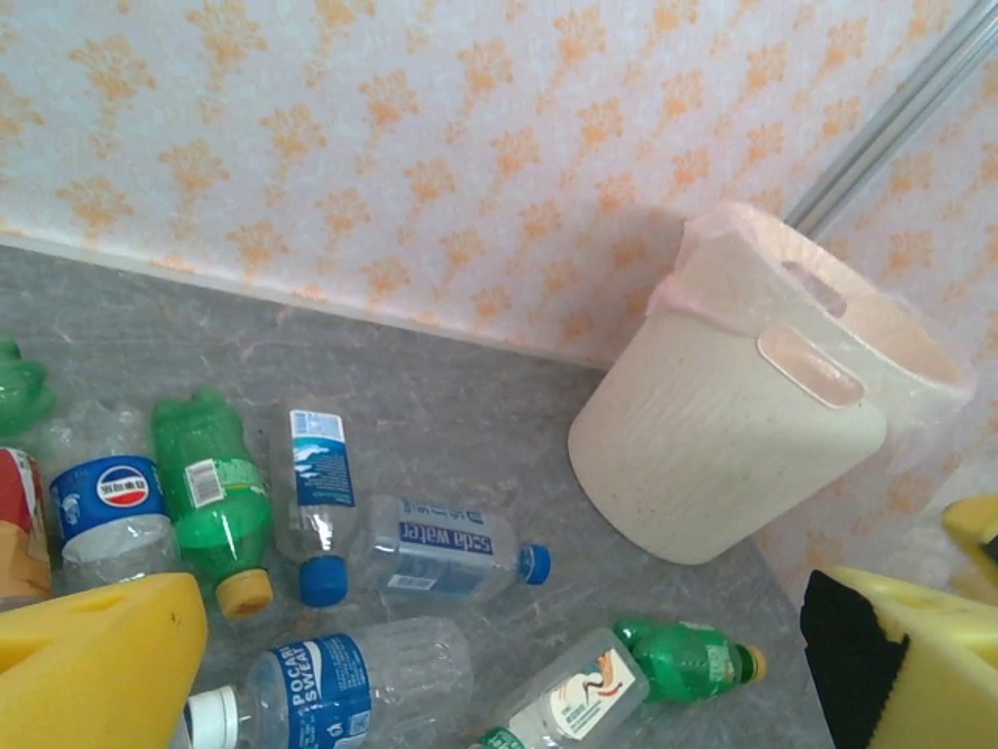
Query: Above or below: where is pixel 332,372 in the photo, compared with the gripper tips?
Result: Above
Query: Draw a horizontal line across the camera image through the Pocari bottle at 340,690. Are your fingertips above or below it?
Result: Above
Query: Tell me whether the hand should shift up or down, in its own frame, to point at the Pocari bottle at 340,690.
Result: down
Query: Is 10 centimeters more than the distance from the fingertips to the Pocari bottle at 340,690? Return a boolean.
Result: False
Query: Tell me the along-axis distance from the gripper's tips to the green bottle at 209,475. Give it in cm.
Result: 25
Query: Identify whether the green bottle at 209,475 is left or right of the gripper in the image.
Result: left
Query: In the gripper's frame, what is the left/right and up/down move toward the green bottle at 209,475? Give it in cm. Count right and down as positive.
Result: [-18, 15]
